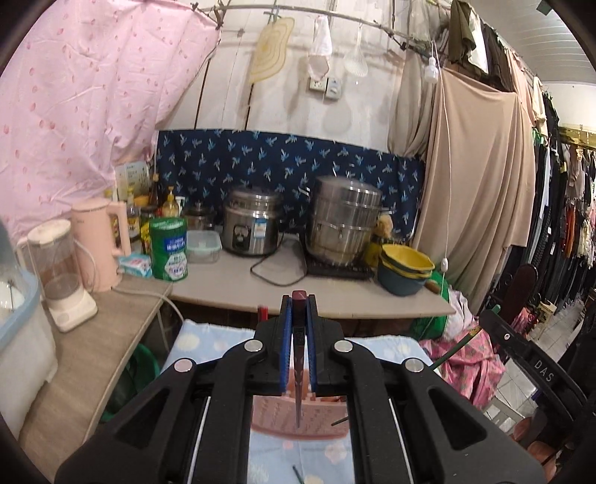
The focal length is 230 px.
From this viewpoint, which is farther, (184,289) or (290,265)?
(290,265)

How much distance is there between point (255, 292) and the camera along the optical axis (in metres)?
0.699

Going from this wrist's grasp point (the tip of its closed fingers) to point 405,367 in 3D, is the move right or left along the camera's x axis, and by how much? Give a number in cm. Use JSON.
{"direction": "right", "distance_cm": 3.3}

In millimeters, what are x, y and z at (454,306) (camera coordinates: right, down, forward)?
(766, 319, 904)

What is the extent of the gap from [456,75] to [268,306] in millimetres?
1488

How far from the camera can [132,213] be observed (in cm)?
73.2

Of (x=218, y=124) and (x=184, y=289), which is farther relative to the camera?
(x=218, y=124)

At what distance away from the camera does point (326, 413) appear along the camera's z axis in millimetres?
266

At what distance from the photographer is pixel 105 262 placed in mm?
457

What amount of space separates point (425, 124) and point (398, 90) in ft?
1.011

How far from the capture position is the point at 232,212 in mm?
849

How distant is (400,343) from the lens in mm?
599

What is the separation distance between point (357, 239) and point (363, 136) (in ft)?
2.209

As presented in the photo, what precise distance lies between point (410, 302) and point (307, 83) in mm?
1163

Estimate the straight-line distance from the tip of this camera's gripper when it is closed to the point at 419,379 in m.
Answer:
0.087

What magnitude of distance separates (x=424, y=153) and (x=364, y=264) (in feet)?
2.414

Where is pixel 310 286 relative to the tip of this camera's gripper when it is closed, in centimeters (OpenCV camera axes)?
(4.2, 12.2, 66.2)

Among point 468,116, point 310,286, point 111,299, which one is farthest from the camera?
point 468,116

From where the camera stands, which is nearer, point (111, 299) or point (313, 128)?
point (111, 299)

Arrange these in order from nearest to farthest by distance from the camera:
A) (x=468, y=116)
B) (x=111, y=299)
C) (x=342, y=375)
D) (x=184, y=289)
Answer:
1. (x=342, y=375)
2. (x=111, y=299)
3. (x=184, y=289)
4. (x=468, y=116)

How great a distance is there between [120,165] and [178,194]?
38.9 centimetres

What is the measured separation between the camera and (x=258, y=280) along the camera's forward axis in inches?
30.25

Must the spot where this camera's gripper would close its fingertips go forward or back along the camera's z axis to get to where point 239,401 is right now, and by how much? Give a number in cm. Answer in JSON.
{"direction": "back", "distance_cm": 8.4}

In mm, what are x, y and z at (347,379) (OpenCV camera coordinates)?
(16, 44, 63)

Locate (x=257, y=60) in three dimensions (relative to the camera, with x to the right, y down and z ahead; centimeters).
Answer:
(-18.8, -83.8, 80.4)

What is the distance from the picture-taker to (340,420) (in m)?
0.273

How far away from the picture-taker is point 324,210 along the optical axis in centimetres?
81.7
